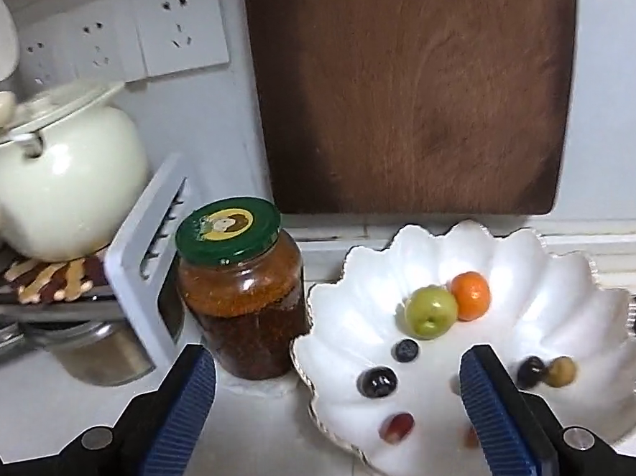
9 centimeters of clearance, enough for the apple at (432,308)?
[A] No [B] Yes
B
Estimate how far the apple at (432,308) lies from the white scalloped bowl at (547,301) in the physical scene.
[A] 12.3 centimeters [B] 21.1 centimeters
A
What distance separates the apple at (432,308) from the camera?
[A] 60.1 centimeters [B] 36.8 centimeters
B
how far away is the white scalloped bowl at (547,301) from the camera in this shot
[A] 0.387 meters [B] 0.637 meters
A
